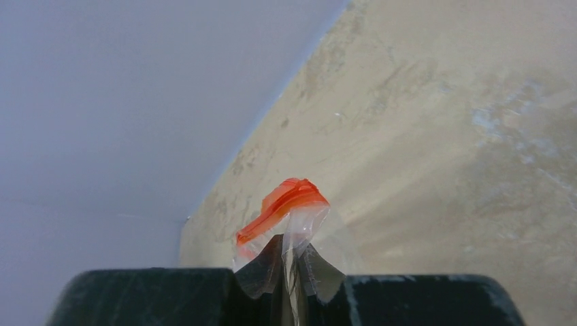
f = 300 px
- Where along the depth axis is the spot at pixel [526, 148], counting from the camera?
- I'd say 174 mm.
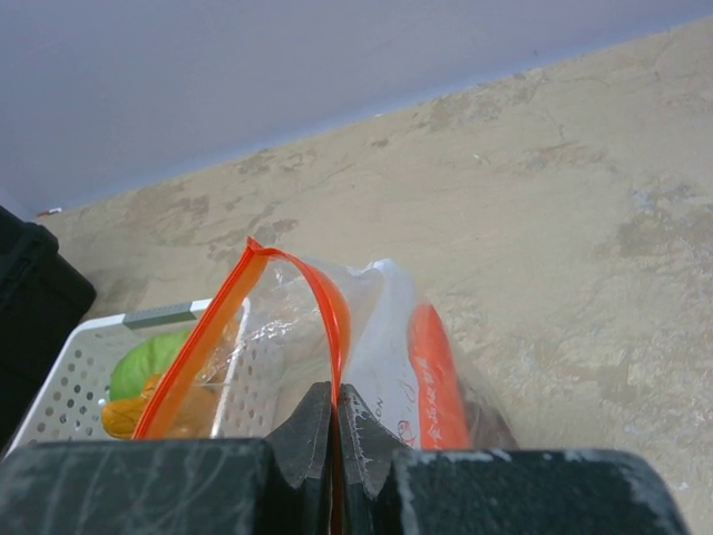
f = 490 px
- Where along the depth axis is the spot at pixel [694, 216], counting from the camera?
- I'd say 396 mm.
